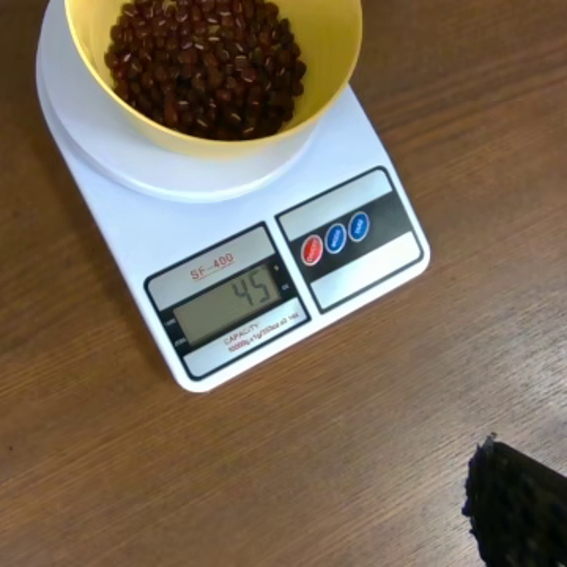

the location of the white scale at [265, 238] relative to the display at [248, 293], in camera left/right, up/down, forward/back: 0.9 cm to the right, 2.8 cm up and 0.2 cm forward
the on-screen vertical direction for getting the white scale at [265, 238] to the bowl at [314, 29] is up
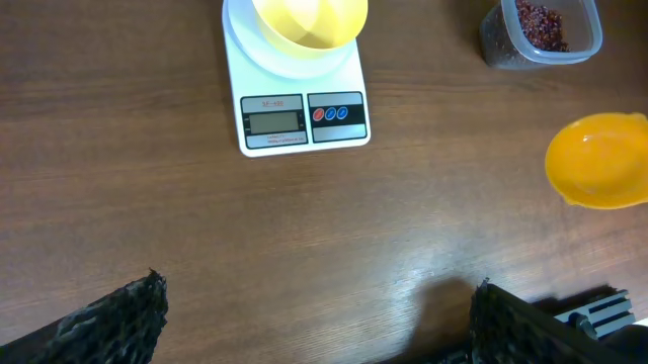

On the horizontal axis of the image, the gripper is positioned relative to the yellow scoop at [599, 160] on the left.
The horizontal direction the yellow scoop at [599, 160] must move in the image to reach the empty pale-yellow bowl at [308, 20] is left.
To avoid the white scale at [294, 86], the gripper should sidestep right.
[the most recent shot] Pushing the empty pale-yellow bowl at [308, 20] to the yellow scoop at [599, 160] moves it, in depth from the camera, closer
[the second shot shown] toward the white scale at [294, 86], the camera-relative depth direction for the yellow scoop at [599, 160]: farther
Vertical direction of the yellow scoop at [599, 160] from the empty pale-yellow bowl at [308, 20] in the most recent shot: down
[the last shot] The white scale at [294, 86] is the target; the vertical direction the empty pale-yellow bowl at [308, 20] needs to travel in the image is down.
